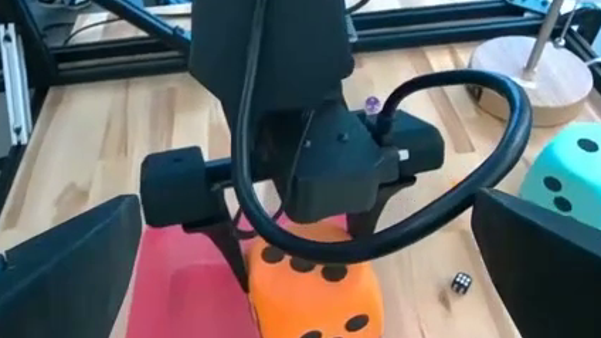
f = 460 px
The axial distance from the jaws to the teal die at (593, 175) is twenty-six centimetres.
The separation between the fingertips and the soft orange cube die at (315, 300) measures fourteen centimetres.
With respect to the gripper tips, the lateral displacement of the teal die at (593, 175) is twenty-six centimetres right.
